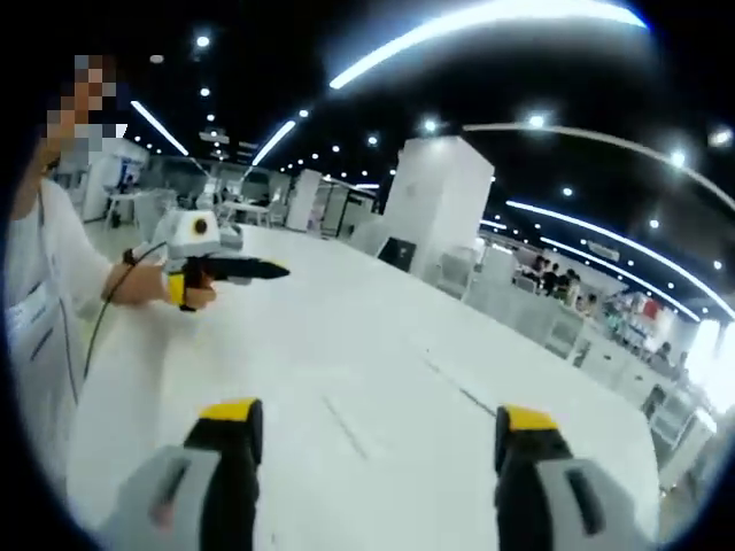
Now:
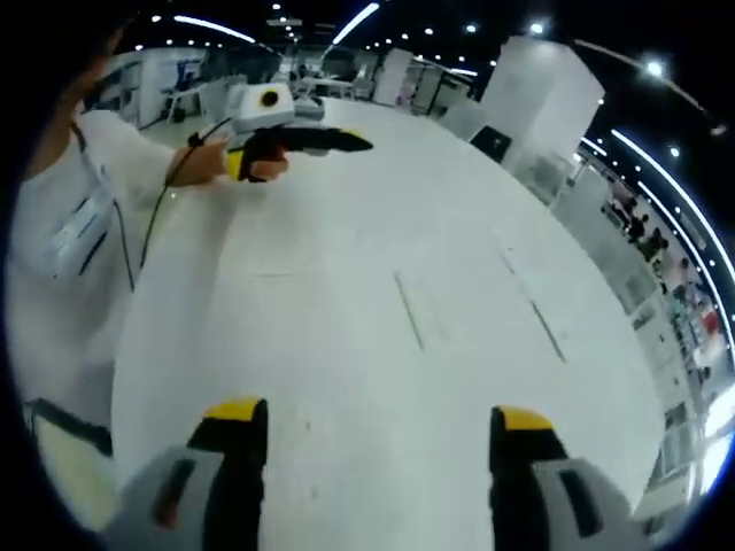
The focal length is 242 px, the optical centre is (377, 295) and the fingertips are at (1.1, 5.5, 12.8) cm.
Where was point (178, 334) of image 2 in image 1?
[129, 454]
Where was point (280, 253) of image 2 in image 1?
[216, 382]
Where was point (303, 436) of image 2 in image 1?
[271, 547]
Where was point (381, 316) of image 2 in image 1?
[319, 437]
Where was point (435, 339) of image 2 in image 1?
[375, 448]
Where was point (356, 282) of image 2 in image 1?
[290, 408]
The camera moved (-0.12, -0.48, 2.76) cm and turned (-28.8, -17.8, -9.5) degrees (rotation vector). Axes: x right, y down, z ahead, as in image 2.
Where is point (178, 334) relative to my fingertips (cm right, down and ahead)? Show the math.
Match in image 1: (129, 454)
Lens distortion: too large to triangulate
Estimated depth ≈ 17.2 cm
Right of the camera ≈ -19.2 cm
Down from the camera ≈ 3.8 cm
From the fingertips = (right, down, depth) - fingertips = (-19.2, 3.8, 17.2) - (1.1, 5.5, 12.8) = (-20.3, -1.7, 4.4) cm
Would the fingertips close on that exact spot? no
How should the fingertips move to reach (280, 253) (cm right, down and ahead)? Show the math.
Match in image 1: (216, 382)
Lens distortion: too large to triangulate
Estimated depth ≈ 28.7 cm
Right of the camera ≈ -12.3 cm
Down from the camera ≈ -5.4 cm
From the fingertips = (right, down, depth) - fingertips = (-12.3, -5.4, 28.7) - (1.1, 5.5, 12.8) = (-13.4, -10.9, 15.9) cm
Would the fingertips close on that exact spot? no
